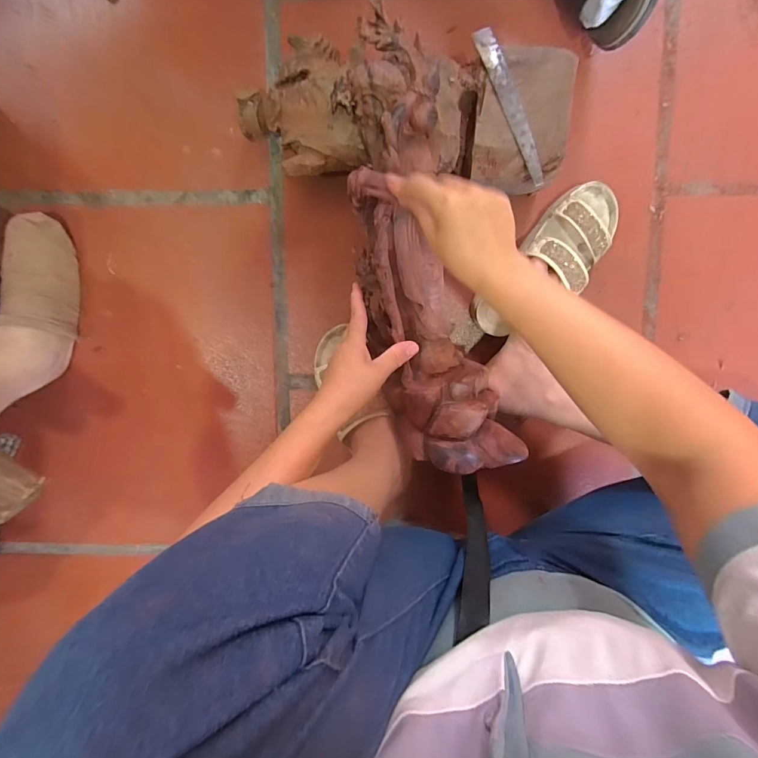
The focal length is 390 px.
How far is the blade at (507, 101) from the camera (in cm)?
42.3
